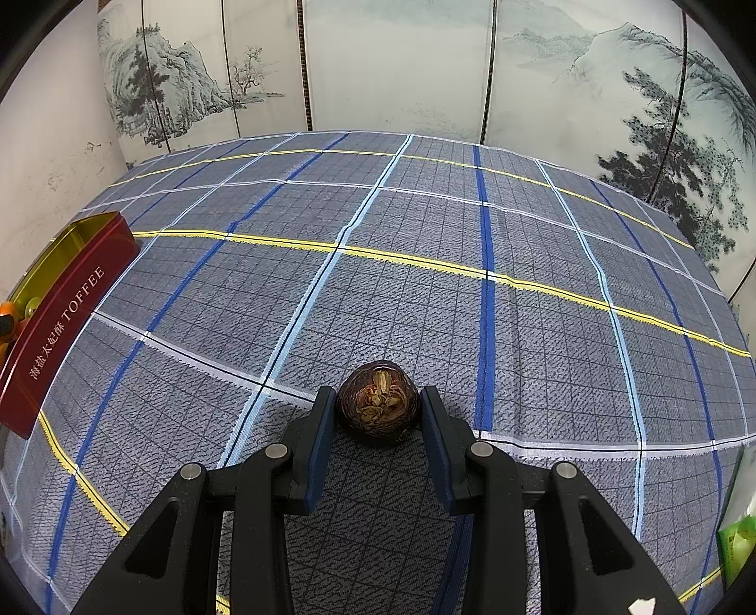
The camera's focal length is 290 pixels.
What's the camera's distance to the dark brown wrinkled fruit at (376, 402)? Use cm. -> Roughly 10.7 cm
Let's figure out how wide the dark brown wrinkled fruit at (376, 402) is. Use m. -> Roughly 0.033 m
